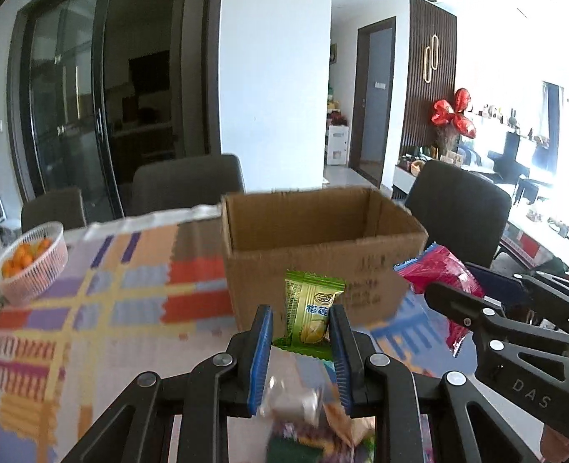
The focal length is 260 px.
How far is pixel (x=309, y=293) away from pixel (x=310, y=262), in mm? It comes to 130 mm.
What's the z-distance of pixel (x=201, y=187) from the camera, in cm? The depth is 76.4 cm.
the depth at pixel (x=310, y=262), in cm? 24.8 cm, roughly.
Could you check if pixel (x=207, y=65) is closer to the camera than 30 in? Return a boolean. false
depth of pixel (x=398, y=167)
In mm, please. Somewhere near 2334 mm.
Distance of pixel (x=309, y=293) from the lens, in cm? Looks like 11.9 cm.
